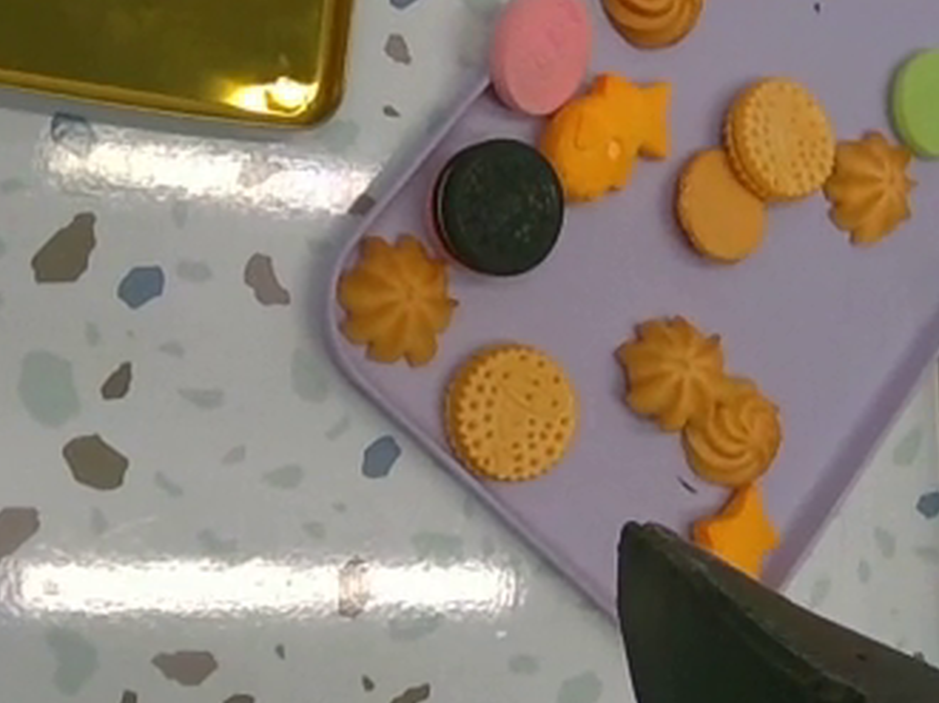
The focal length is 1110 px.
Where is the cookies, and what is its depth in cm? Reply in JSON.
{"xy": [781, 138], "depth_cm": 41.6}
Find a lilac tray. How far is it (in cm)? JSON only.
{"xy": [883, 331], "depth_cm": 45.2}
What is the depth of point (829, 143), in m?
0.426
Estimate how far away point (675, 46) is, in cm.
41.5
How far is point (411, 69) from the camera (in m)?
0.382
